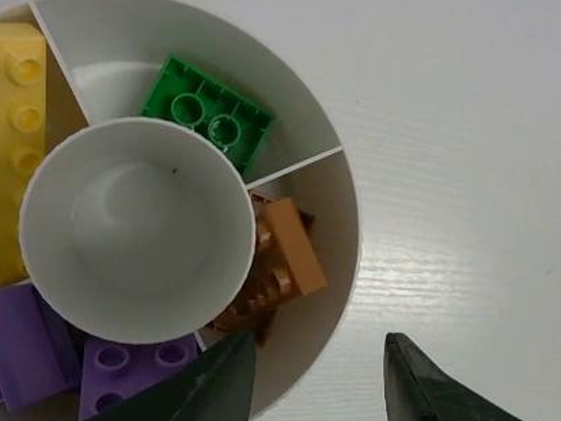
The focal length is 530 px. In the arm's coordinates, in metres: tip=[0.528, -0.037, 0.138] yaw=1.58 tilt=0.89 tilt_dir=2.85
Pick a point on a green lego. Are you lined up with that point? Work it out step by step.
Green lego: at (188, 98)
Going straight down, the gripper lands at: (254, 310)
Gap right in the picture ≈ -0.027 m
Gap up in the picture ≈ 0.088 m
Picture right, in the arm's axes = (cos(yaw), sin(yaw)) = (cos(1.58), sin(1.58)) = (-0.009, 1.000)
Picture up, in the arm's axes = (-sin(yaw), cos(yaw)) = (-1.000, -0.009)
Move = gap right × picture right + gap up × picture up = -0.027 × (-0.009, 1.000) + 0.088 × (-1.000, -0.009) = (-0.088, -0.028) m
Target = tip + move = (0.528, -0.037) + (-0.088, -0.028) = (0.440, -0.065) m
Length of the move = √((-0.088)² + (-0.028)²) = 0.092 m
Lined up (within 0.02 m)? 0.092 ≥ 0.02, so no
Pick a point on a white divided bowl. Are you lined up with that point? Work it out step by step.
White divided bowl: at (112, 41)
Going straight down, the gripper lands at: (254, 310)
Gap right in the picture ≈ -0.055 m
Gap up in the picture ≈ 0.103 m
Picture right, in the arm's axes = (cos(yaw), sin(yaw)) = (cos(1.58), sin(1.58)) = (-0.009, 1.000)
Picture up, in the arm's axes = (-sin(yaw), cos(yaw)) = (-1.000, -0.009)
Move = gap right × picture right + gap up × picture up = -0.055 × (-0.009, 1.000) + 0.103 × (-1.000, -0.009) = (-0.103, -0.056) m
Target = tip + move = (0.528, -0.037) + (-0.103, -0.056) = (0.425, -0.093) m
Length of the move = √((-0.103)² + (-0.056)²) = 0.117 m
Lined up (within 0.02 m)? 0.117 ≥ 0.02, so no
